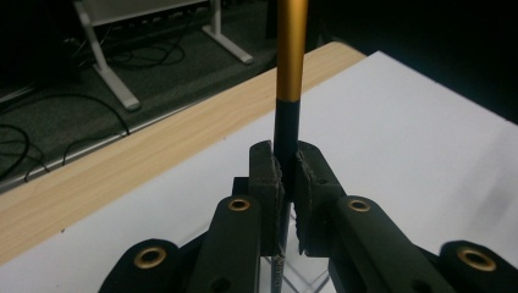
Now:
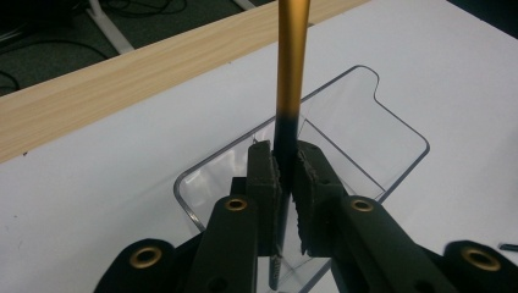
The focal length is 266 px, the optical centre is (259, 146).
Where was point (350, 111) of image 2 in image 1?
hidden
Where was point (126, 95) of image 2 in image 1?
[140, 170]
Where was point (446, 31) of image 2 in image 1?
[406, 95]
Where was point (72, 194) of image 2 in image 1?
[101, 265]
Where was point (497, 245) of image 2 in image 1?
hidden
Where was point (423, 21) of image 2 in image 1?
[386, 87]
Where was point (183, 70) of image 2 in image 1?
[186, 144]
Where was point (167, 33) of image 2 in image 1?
[167, 82]
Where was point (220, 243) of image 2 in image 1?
on the gripper
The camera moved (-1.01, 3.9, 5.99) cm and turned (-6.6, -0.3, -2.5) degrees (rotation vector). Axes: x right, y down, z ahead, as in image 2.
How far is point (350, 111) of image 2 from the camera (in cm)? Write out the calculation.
Match in image 1: hidden, so can't triangulate
Depth by eye ~ 17.7 cm
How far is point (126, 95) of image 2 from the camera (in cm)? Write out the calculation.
Match in image 1: (140, 170)
Lens distortion: small
Corrected for the turn = (140, 170) rotated by (6.6, 0.3, 2.5) degrees = (142, 134)
Parallax in y = 134 - 95 = 39 px
Pixels from centre = 134 - 146 = -12 px
Depth = (focal length * move down - pixels from centre * move ahead) / parallax = (266 * 3.9 - (-12) * 5.99) / 39 = (1037.4 - (-71.88)) / 39 = 1109.28 / 39 = 28.4 cm
